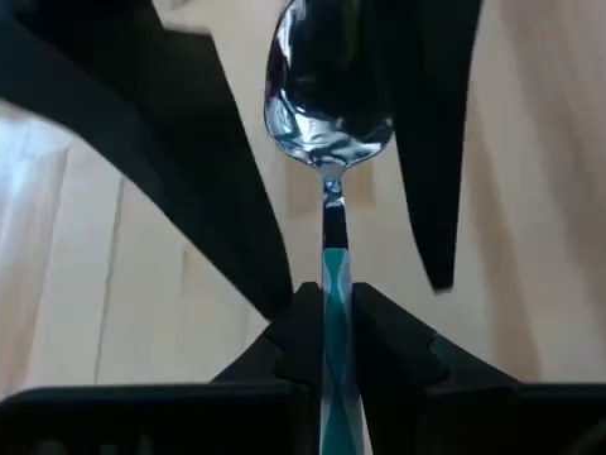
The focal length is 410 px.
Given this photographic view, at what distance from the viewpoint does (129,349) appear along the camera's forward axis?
180 millimetres

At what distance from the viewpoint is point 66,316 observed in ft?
0.655

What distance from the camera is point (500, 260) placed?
138 mm

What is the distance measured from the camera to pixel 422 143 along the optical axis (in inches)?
2.76

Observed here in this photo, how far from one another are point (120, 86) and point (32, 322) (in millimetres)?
188

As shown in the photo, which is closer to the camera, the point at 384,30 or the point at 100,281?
the point at 384,30

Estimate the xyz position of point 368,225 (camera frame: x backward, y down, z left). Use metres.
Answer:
(-0.159, -0.001, -0.025)

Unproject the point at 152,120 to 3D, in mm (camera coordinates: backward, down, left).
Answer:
(-74, -19, 27)

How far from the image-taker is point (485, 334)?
0.432 ft

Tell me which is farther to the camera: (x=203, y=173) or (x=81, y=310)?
(x=81, y=310)

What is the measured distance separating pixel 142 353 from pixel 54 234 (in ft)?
0.314

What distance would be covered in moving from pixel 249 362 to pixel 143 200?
16.2 centimetres

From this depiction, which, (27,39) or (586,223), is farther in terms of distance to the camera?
(586,223)

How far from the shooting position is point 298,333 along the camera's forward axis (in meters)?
0.076

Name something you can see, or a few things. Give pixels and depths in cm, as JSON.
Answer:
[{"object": "spoon", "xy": [327, 115], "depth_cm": 10.1}]

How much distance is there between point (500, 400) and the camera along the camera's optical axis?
0.123 ft

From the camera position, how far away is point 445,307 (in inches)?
5.46
